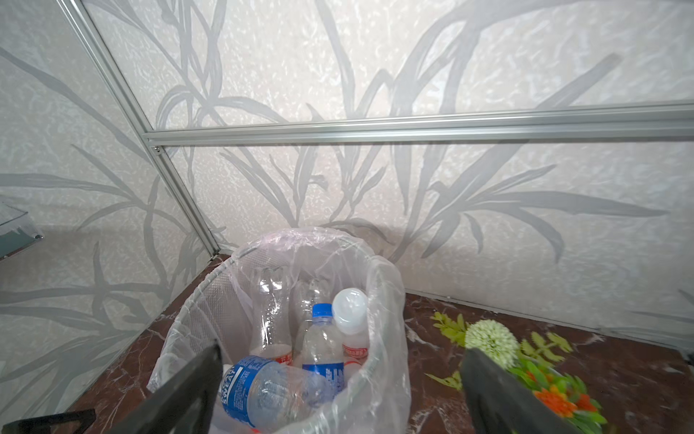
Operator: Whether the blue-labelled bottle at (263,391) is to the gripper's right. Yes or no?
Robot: No.
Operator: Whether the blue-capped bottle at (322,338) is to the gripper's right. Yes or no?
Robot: No.
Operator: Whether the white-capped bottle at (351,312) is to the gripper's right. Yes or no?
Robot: Yes.
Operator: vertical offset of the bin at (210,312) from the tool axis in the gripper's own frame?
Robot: 6.8 inches down.
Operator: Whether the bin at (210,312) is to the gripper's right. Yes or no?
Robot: No.
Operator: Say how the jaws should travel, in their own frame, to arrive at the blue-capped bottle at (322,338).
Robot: 0.7 inches left, 7.7 inches down, 6.5 inches forward.
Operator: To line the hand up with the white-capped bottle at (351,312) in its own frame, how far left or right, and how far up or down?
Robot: 0.8 inches right, 6.5 inches down.
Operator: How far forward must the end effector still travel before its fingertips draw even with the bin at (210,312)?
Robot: 7.4 inches.
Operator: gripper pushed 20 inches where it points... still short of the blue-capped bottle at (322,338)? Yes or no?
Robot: No.
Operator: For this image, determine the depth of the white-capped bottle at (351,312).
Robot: 12.9 inches.
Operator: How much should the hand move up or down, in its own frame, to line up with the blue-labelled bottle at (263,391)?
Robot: 7.4 inches down.
